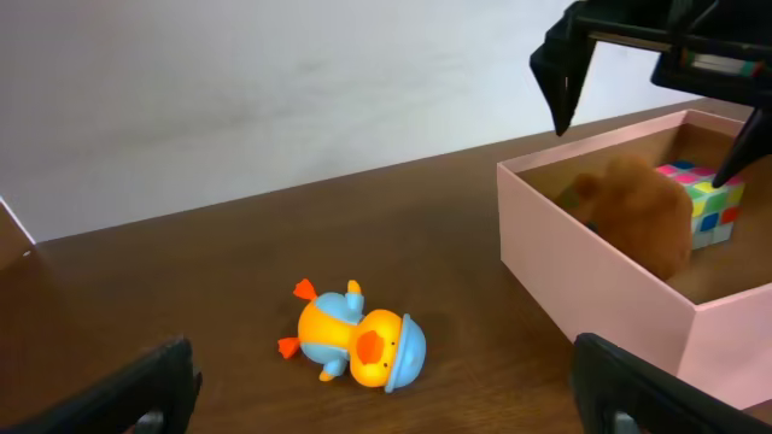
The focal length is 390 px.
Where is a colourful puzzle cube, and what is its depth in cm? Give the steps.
Pixel: (714, 200)
Edges: (695, 166), (728, 237)
Apparent size = √((728 − 695)² + (237 − 166)²) = 78 px
True size ≈ 6.6 cm
Depth = focal length × true size / apparent size = 390 × 6.6 / 78 = 33.0 cm
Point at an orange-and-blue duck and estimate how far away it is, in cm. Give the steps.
Pixel: (376, 342)
Edges: (299, 319), (424, 356)
Apparent size = √((424 − 299)² + (356 − 319)²) = 130 px
True size ≈ 9.7 cm
Depth = focal length × true size / apparent size = 390 × 9.7 / 130 = 29.1 cm
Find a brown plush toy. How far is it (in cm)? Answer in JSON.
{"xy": [631, 203], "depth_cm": 28.9}
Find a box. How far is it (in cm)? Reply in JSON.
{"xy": [690, 321], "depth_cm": 17.9}
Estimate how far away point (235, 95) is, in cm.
55.4
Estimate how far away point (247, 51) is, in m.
0.528
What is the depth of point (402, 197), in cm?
52.5
